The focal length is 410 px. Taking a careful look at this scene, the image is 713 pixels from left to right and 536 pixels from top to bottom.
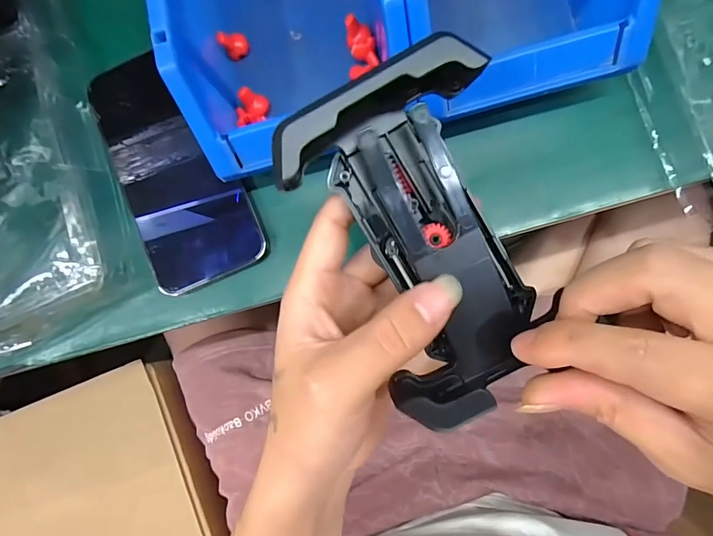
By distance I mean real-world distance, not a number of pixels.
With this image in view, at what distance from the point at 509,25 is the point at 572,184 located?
10.5cm

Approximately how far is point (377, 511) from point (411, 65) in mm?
357

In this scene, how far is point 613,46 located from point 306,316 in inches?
8.24

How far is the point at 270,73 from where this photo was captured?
0.888 ft

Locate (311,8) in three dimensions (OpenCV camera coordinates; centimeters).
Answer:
(-3.0, -17.2, 27.2)

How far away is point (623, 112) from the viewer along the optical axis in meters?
0.245

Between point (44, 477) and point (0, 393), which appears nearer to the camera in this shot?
point (44, 477)

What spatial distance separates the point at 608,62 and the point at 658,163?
0.066m

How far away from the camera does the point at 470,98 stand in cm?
22.4

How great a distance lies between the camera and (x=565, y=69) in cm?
21.8

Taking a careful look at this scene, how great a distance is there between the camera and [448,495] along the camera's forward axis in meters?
0.346

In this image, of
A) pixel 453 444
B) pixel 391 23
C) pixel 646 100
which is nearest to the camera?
pixel 391 23

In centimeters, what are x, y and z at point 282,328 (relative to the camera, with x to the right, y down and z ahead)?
(-3.2, 2.6, 17.6)

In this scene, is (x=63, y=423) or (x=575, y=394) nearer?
(x=575, y=394)

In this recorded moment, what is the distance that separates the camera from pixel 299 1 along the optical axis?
0.274 m

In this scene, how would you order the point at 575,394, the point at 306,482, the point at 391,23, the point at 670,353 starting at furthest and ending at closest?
the point at 391,23 > the point at 306,482 > the point at 575,394 > the point at 670,353

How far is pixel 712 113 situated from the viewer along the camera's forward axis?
0.784 feet

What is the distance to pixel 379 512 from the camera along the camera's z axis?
0.358 metres

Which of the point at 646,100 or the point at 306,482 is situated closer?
the point at 306,482

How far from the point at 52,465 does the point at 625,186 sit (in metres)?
0.646

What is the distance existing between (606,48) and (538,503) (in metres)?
0.335

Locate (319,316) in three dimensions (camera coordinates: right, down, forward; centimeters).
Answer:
(-1.6, 2.0, 17.3)

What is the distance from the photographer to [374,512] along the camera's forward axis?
36.1cm
